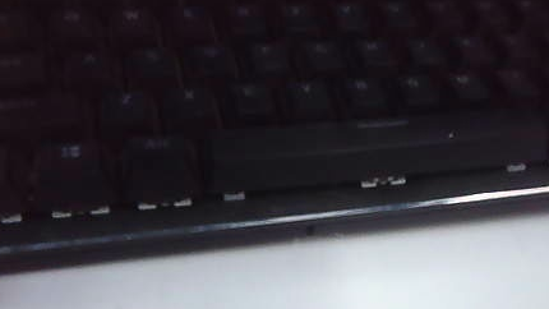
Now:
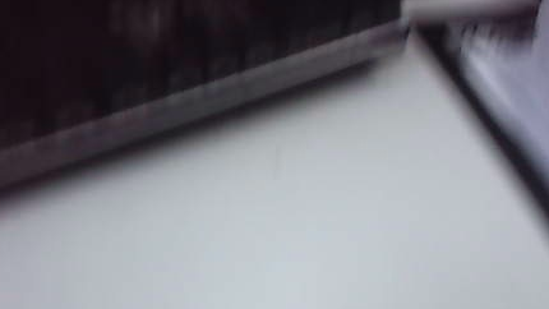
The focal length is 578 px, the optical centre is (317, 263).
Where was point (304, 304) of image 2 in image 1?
out of view
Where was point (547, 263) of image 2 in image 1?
out of view
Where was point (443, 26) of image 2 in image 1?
out of view
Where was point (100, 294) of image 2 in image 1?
out of view
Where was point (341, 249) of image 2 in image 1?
out of view
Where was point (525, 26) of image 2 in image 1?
out of view
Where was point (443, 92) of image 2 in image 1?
out of view
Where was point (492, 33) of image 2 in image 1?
out of view
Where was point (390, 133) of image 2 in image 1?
out of view
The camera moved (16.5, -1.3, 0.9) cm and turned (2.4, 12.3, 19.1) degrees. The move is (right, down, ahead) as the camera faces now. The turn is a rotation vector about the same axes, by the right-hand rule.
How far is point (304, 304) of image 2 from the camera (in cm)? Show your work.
Match in image 1: out of view, so can't triangulate
Depth ≈ 22.1 cm
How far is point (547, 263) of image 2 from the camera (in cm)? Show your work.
Match in image 1: out of view, so can't triangulate
Depth ≈ 25.0 cm
